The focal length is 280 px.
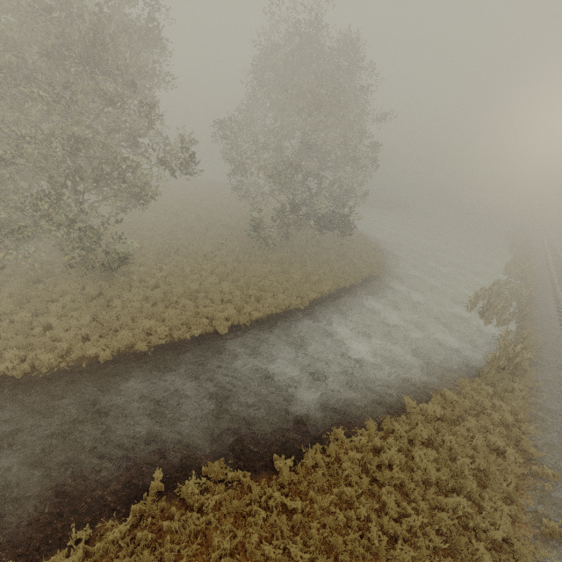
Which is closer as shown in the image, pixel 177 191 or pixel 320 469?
pixel 320 469

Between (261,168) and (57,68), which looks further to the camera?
(261,168)

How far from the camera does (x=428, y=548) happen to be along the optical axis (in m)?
7.64

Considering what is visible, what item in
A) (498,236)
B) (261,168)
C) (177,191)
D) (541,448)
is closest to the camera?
(541,448)

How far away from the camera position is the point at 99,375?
36.9 ft

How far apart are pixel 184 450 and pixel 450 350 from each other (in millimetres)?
15283

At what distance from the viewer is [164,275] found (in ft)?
60.7

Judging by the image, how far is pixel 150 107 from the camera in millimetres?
12523

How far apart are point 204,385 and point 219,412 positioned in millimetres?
1503

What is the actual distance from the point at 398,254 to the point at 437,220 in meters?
32.9

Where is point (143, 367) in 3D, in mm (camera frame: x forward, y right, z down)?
(11945, -5842, 3677)

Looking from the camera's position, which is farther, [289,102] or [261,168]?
[261,168]

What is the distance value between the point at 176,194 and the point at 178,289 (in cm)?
2682

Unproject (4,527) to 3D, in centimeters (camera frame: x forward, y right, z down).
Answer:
(688, -676, 603)

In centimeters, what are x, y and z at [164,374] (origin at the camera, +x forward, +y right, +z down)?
(1180, -489, 393)

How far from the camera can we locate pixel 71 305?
14164 mm

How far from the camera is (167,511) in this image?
761 cm

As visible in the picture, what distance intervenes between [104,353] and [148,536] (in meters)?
7.18

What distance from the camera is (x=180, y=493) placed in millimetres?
8031

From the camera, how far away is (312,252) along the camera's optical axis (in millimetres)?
27094

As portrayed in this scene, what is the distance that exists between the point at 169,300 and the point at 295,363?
813 centimetres

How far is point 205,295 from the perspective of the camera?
1769 cm

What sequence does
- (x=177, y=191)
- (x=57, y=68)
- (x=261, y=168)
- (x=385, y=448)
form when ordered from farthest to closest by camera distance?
(x=177, y=191) > (x=261, y=168) > (x=57, y=68) > (x=385, y=448)
